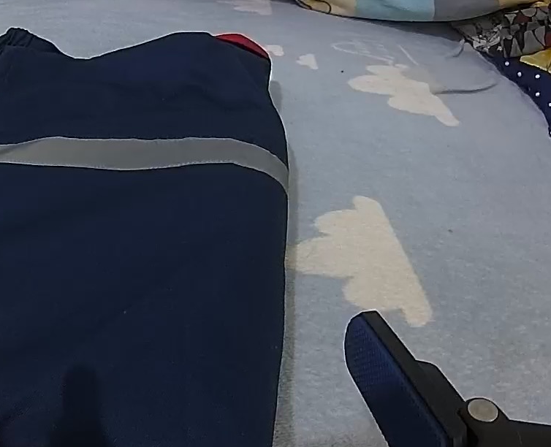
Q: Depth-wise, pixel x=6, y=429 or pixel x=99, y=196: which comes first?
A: pixel x=6, y=429
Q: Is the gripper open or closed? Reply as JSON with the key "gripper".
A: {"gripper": "open"}
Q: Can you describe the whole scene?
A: A soft, pale blue-grey surface with cream cloud-like shapes fills most of the view, and a navy garment with a grey band and a bit of red at its top edge lies on the left. Several patterned fabrics are bunched at the upper right. A dark gripper finger with a round metal fastener reaches in from the lower right.
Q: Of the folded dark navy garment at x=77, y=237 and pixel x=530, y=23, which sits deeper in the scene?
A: pixel x=530, y=23
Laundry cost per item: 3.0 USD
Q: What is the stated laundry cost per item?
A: 3.0 USD
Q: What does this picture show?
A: A dark navy garment with a grey stripe lies on a pale blue-grey fabric surface with cream patterns, with part of a gripper in the lower right corner.
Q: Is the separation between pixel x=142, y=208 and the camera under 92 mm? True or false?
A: false
